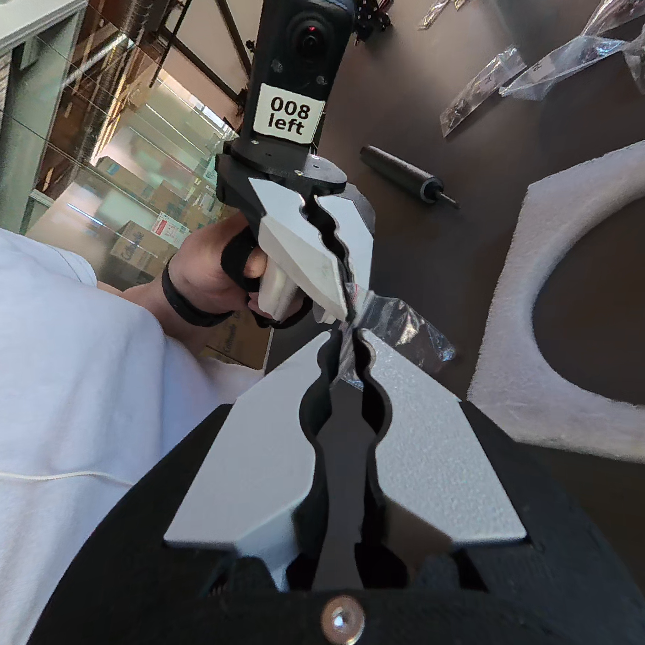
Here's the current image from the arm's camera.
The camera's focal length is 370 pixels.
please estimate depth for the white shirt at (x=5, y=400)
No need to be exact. 19 cm
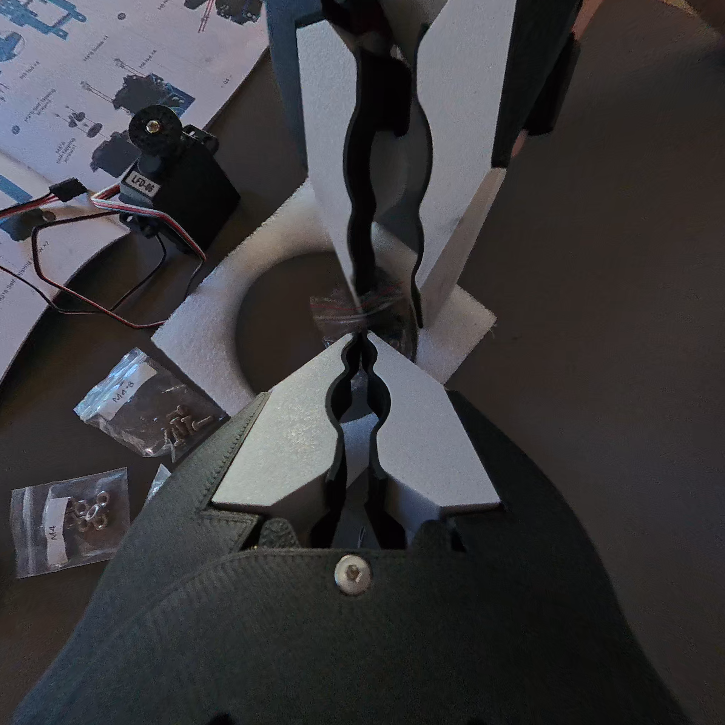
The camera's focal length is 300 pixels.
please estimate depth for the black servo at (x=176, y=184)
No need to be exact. 13 cm
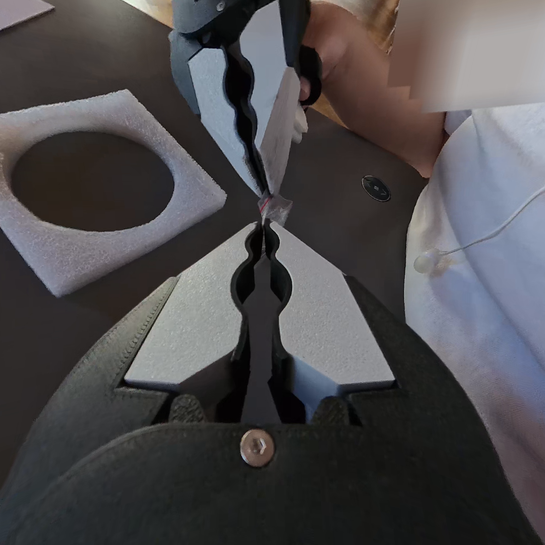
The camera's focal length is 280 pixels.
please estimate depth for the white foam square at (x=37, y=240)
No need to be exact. 14 cm
